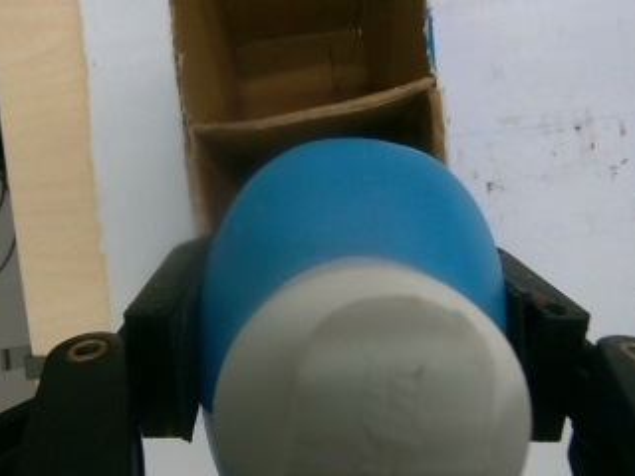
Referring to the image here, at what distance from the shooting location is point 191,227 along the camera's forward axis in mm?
324

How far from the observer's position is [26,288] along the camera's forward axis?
0.335 metres

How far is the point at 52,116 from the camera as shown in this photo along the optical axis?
32.9 cm

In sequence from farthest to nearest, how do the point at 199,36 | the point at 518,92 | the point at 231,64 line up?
the point at 518,92 → the point at 231,64 → the point at 199,36

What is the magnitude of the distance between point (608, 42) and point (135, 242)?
382 mm

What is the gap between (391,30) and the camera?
0.779 ft

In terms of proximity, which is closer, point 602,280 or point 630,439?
point 630,439

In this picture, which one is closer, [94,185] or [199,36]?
[199,36]

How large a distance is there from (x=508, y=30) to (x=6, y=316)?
40.71 inches

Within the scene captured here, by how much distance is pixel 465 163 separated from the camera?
32.9cm

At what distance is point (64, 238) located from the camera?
333 mm

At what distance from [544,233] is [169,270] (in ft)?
1.041

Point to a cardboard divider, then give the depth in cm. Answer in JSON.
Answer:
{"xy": [308, 114], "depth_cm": 16.2}

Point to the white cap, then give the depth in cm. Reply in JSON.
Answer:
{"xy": [368, 377], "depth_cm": 5.5}

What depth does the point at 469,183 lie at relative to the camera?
32.9 centimetres

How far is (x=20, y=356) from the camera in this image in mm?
355

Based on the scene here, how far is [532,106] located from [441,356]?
0.326m

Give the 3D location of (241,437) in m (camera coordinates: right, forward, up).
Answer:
(-0.010, 0.057, -0.027)

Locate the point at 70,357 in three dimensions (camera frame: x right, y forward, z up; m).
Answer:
(-0.039, 0.064, -0.019)
